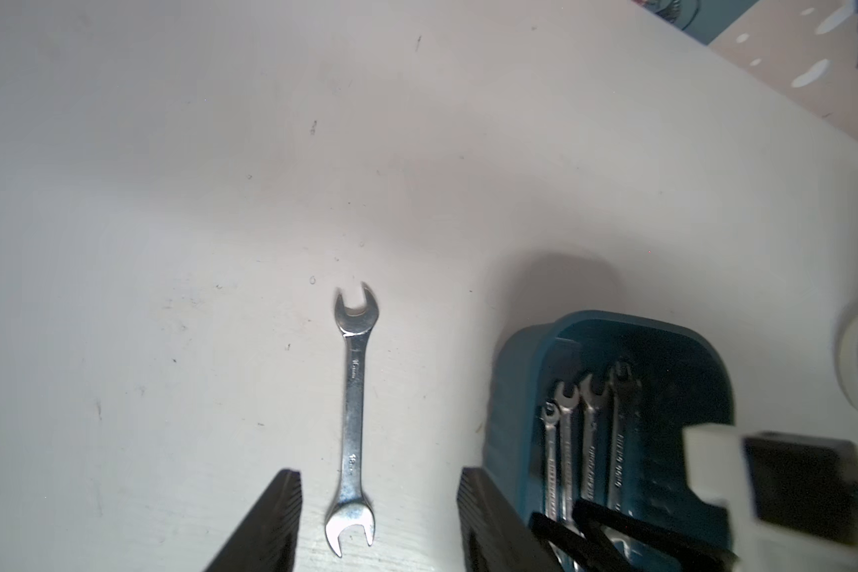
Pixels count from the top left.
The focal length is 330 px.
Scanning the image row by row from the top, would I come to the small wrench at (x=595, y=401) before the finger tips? yes
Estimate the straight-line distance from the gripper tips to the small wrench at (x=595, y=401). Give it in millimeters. 261 mm
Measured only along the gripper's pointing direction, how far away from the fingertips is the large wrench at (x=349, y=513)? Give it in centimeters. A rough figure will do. 8 cm
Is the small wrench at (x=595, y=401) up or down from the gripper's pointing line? down
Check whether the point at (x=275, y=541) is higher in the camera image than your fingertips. no
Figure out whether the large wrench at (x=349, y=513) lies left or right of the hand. left
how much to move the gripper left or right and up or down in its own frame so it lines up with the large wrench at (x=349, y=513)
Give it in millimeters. left: 24 mm and down: 149 mm
